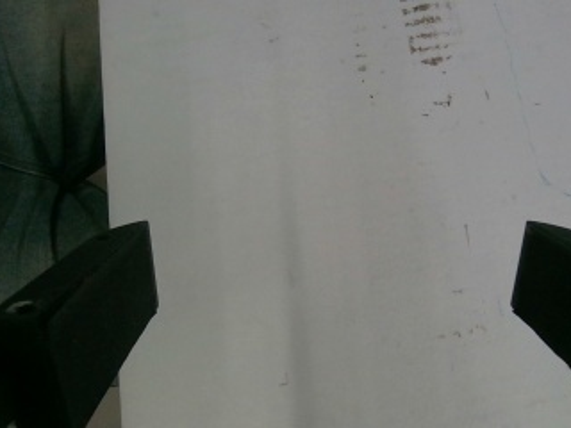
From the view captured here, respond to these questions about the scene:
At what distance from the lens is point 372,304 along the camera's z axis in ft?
0.830

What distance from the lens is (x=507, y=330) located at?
0.253 meters

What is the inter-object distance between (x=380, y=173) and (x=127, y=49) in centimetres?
19.9

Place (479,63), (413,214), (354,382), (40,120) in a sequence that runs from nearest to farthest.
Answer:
(354,382) → (413,214) → (479,63) → (40,120)

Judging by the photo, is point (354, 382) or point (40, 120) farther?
point (40, 120)

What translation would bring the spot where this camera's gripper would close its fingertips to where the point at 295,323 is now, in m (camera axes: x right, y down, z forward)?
(-0.006, 0.064, 0.137)

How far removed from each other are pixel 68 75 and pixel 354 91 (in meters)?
0.297

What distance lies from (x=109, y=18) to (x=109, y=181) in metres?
0.120

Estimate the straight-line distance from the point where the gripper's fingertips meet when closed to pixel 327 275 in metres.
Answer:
0.148

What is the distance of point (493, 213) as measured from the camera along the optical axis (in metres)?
0.267

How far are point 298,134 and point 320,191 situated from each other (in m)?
0.043

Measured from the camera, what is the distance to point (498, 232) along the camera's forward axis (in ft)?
0.868

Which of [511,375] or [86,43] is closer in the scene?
[511,375]

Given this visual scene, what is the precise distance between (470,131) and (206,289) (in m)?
0.216

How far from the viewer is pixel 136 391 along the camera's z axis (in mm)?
239

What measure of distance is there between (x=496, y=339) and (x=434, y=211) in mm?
94

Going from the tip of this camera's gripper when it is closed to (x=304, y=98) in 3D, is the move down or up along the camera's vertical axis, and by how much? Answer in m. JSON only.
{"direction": "up", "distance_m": 0.088}

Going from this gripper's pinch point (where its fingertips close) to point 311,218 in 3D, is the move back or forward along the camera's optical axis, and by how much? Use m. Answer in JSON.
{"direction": "forward", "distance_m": 0.149}

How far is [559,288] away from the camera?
0.080 meters

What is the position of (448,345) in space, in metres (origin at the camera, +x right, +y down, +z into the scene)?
(0.107, 0.086, 0.250)

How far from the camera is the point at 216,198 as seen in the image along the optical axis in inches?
10.26

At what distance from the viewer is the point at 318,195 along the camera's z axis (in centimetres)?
26.4

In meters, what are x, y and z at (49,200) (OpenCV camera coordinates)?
(-0.236, -0.013, 0.394)

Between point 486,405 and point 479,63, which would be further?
point 479,63

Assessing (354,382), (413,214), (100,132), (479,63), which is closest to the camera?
(354,382)

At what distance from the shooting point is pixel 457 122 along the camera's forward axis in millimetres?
277

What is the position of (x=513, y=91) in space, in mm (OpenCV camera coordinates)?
(171, -92, 283)
